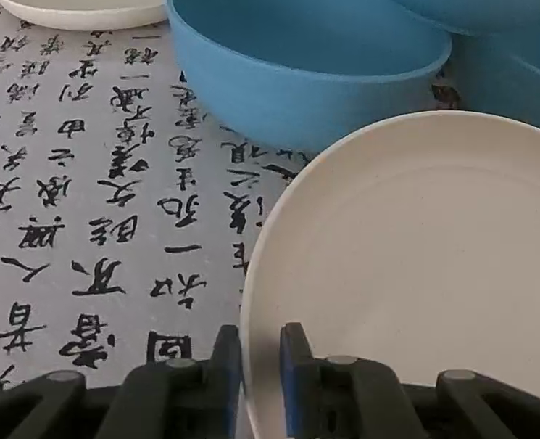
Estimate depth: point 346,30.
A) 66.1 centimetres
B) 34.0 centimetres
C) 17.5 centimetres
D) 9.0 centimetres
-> B
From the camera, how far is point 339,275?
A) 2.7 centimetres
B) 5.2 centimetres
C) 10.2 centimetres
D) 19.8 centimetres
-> D
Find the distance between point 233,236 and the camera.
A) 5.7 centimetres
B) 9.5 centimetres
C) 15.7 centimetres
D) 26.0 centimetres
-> D
